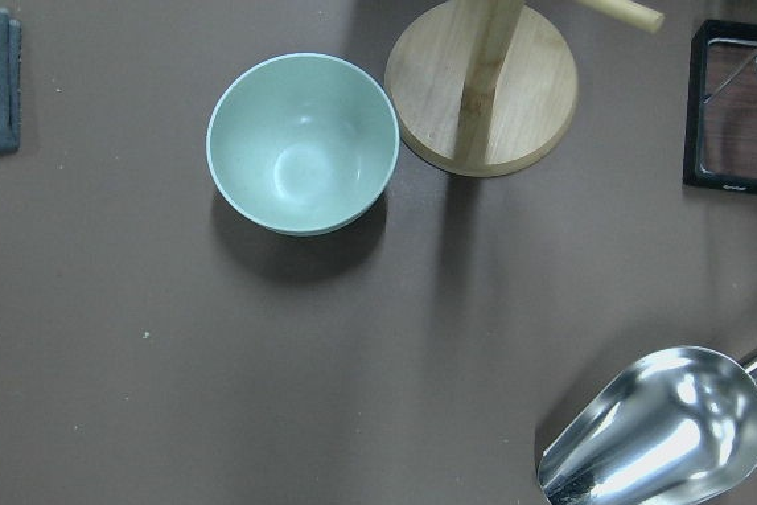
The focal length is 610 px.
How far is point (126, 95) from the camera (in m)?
0.498
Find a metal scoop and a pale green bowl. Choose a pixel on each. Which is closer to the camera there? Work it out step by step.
Metal scoop: at (657, 443), depth ~ 41.2 cm
Pale green bowl: at (301, 144), depth ~ 47.2 cm
Compare the depths: 41.2 < 47.2
Closer: metal scoop
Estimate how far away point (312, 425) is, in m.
0.441
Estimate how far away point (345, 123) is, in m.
0.462
